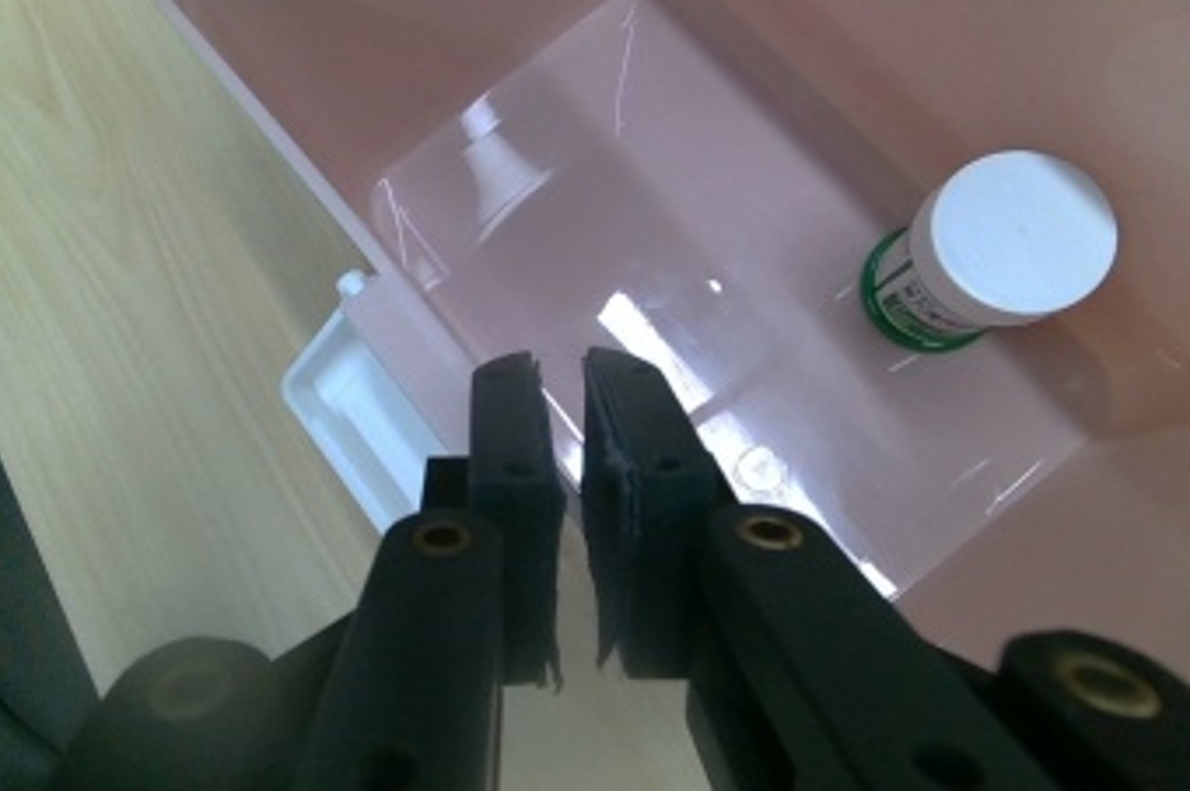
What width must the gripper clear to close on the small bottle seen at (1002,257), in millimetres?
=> 39
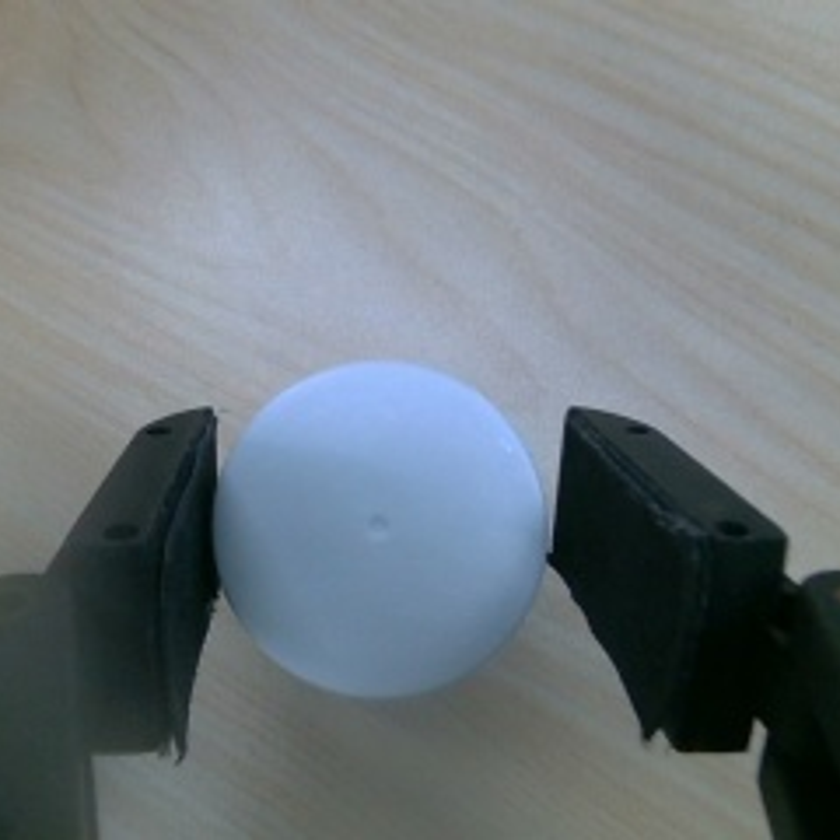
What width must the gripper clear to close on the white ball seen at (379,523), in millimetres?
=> 38
